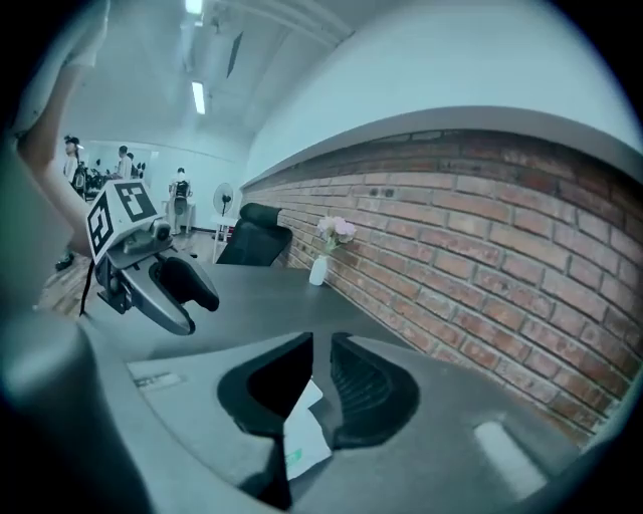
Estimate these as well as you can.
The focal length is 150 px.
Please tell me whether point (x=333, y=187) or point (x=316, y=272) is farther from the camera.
Point (x=333, y=187).
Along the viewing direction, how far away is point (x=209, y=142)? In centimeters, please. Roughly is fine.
288 cm.
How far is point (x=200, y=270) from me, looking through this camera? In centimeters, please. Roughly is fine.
19 cm.
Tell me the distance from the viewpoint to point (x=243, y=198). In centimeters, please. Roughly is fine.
361 cm.
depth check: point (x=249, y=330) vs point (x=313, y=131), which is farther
Point (x=313, y=131).
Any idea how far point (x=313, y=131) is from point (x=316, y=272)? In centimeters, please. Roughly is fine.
84 cm.
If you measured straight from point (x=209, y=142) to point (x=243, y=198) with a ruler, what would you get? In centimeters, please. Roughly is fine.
189 cm.
